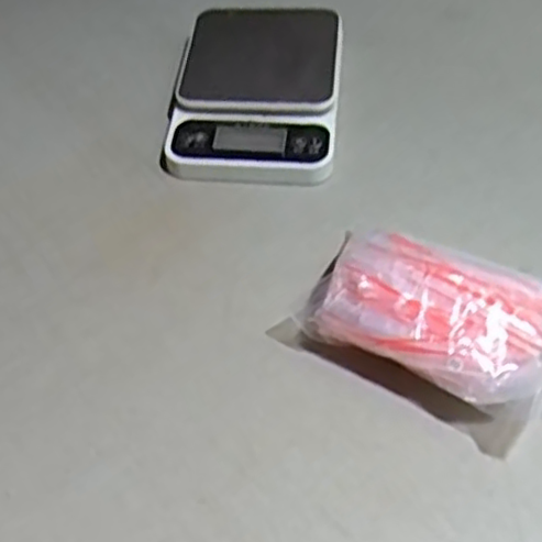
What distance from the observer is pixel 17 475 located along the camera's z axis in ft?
1.552

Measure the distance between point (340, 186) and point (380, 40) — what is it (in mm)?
213

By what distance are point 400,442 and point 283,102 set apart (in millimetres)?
315

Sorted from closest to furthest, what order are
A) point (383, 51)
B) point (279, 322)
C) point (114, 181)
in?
point (279, 322)
point (114, 181)
point (383, 51)

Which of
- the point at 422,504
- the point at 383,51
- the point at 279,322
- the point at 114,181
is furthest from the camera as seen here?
the point at 383,51

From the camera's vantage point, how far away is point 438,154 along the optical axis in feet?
2.085

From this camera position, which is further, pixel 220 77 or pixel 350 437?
pixel 220 77

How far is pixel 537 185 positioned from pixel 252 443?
328mm

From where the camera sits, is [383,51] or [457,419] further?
[383,51]

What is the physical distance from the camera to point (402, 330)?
0.479 m

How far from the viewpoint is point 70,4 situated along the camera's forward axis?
0.840m

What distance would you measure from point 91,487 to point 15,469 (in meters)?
0.054

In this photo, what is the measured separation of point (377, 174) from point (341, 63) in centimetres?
13.3

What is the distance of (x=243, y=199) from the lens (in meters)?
0.621

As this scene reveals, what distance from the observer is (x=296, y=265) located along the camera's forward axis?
1.886ft

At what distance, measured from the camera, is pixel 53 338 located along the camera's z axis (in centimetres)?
54.5

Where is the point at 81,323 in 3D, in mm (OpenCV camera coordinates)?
(-146, 41, 554)

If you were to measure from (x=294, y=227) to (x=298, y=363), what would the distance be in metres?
0.128

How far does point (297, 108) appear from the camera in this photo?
643mm

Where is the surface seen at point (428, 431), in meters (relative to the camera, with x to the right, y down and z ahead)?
(0.106, 0.108, 0.491)

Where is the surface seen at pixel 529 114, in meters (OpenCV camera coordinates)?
(0.236, -0.143, 0.678)

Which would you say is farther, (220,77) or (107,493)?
(220,77)

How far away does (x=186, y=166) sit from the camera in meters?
0.634
